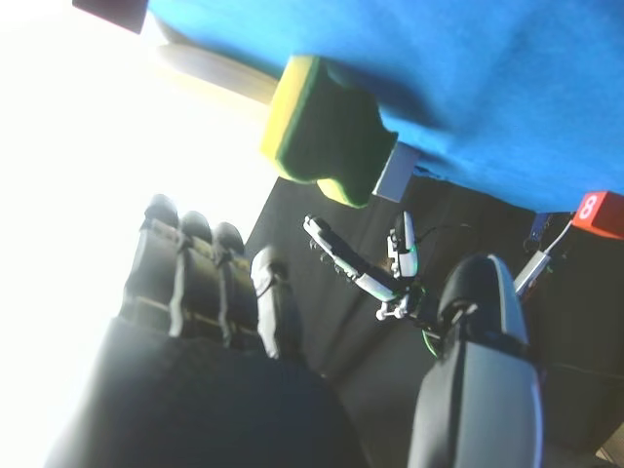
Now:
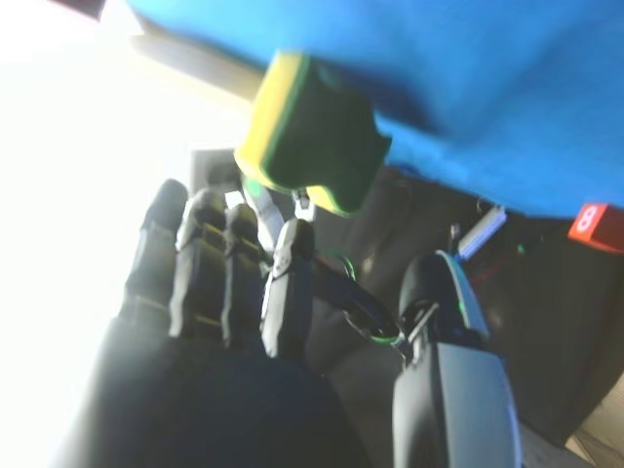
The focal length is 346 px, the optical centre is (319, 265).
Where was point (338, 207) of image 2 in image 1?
[348, 200]
